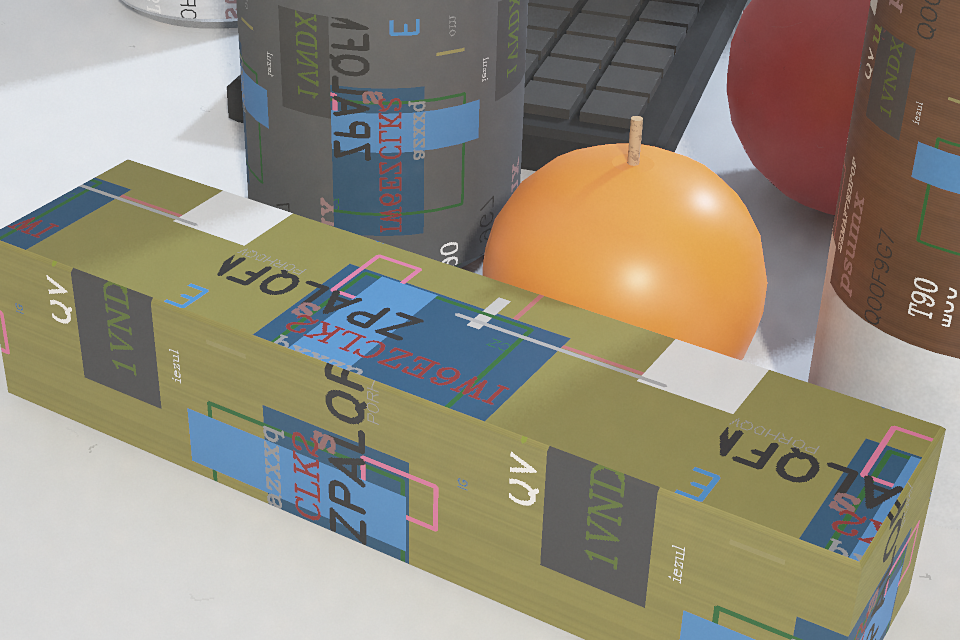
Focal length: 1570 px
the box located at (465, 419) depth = 27.7 centimetres
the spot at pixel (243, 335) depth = 29.8 centimetres
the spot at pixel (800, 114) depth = 39.1 centimetres
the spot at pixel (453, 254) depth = 38.7 centimetres
